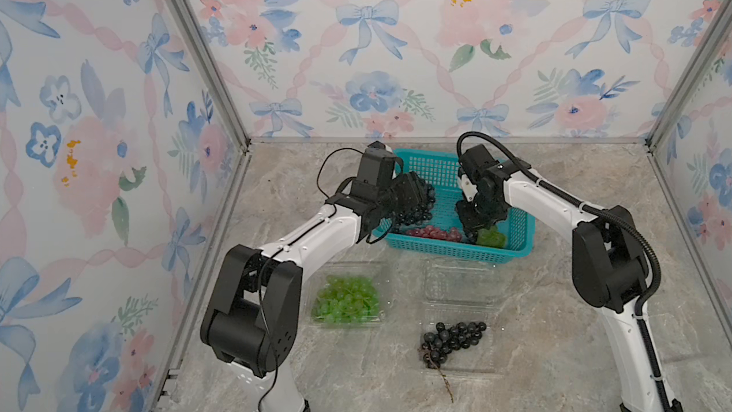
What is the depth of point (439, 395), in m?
0.81
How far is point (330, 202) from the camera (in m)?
0.67
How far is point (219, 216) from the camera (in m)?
1.13
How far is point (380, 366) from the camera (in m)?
0.85
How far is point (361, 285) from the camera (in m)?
0.88
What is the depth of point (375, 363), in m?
0.85
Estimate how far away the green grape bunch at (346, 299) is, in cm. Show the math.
Edge pixels: (346, 274), (346, 324)
Physical size ≈ 9.7 cm
Apparent size = 324 - 274 = 50 px
Focal length ≈ 430 px
Distance = focal length · physical size / apparent size = 430 · 9.7 / 50 = 83.4 cm
